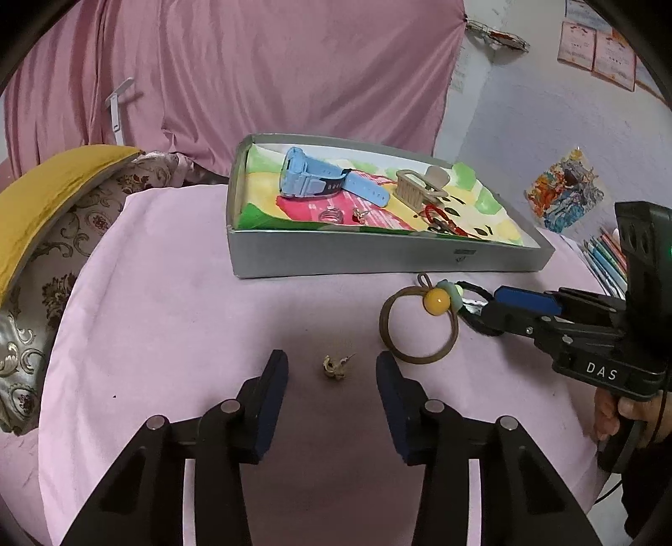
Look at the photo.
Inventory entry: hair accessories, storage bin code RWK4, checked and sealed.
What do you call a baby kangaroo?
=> A joey
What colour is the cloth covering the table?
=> Light pink
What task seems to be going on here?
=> Small accessories seem to be getting sorted between the tabletop and a shallow box using grippers.
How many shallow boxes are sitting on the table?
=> There is one shallow box on the table.
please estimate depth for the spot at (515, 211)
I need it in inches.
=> ~11.1 inches
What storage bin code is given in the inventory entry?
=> The storage bin code is RWK4.
